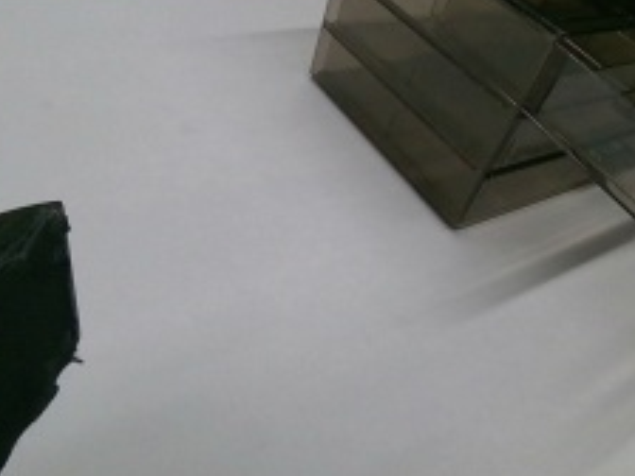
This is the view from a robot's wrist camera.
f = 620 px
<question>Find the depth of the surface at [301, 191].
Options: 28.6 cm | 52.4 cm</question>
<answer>28.6 cm</answer>
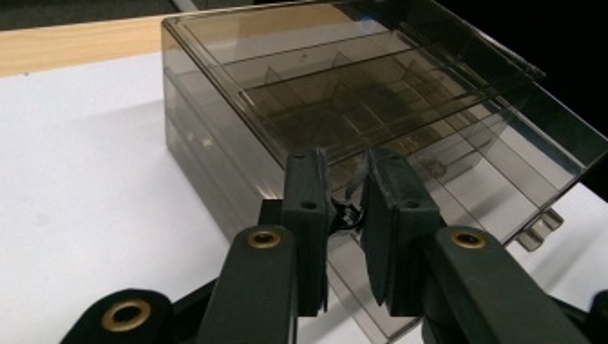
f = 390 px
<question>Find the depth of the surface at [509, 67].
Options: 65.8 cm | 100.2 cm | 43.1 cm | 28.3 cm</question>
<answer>28.3 cm</answer>
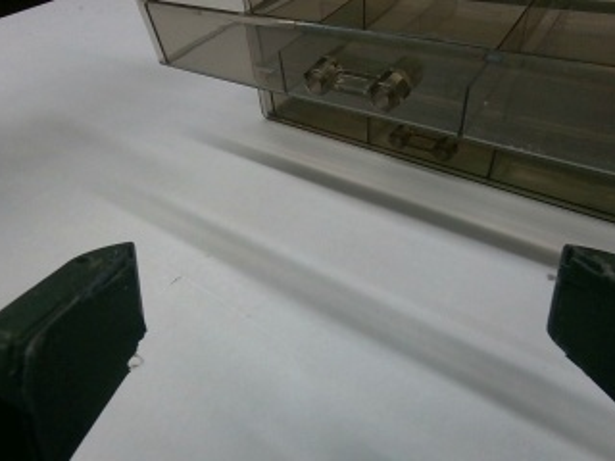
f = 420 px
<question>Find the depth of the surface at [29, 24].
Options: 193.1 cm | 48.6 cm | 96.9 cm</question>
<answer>48.6 cm</answer>
